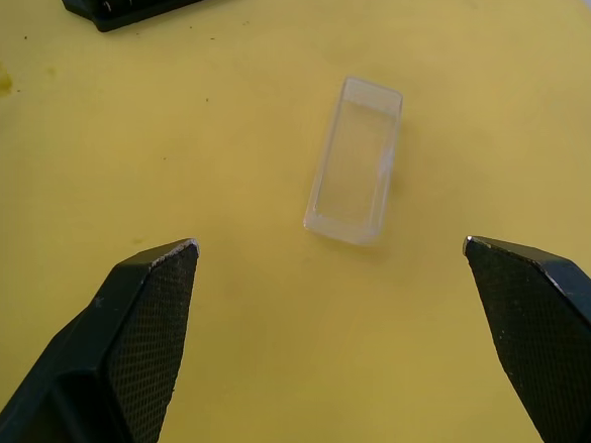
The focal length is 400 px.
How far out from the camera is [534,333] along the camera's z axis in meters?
0.07

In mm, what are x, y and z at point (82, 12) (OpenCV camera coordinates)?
(-126, -124, 228)

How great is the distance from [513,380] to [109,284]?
84mm

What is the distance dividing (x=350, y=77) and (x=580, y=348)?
222 millimetres

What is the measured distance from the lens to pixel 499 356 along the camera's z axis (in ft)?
0.29

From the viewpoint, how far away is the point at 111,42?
23.4 cm

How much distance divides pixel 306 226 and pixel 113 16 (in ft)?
0.56

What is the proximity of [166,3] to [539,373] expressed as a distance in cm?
26.7

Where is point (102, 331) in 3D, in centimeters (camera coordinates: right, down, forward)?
(-3.0, 1.7, 6.1)

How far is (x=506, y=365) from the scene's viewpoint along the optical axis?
8.5 cm

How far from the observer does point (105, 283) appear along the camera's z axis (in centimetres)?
7.1

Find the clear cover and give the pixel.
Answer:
(355, 161)

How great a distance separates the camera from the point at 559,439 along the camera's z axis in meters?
0.07

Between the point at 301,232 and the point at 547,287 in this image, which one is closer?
the point at 547,287

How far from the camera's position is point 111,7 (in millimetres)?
224

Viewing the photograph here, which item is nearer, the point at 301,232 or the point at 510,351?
the point at 510,351

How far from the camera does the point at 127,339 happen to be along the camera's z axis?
0.205 feet

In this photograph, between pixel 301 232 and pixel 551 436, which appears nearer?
pixel 551 436
